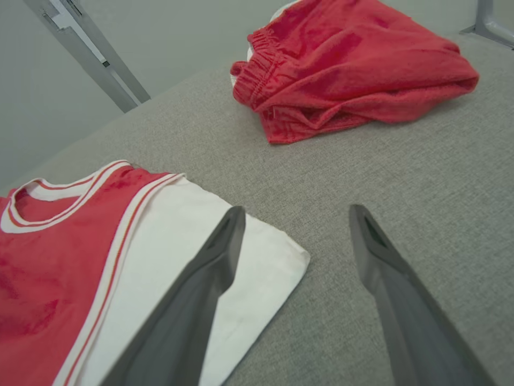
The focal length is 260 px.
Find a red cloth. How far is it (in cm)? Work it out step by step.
Position in the image: (348, 67)
Edges: (236, 82), (452, 42)
Size in the image = sqrt((452 - 236)^2 + (82 - 42)^2) = 220 px
Actual size: about 14.7 cm
Depth = focal length * actual size / size in the image = 260 * 14.7 / 220 = 17.4 cm
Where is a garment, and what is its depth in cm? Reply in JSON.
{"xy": [69, 253], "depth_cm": 18.4}
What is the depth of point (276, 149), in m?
0.200
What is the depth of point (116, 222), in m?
0.186
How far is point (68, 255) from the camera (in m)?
0.183
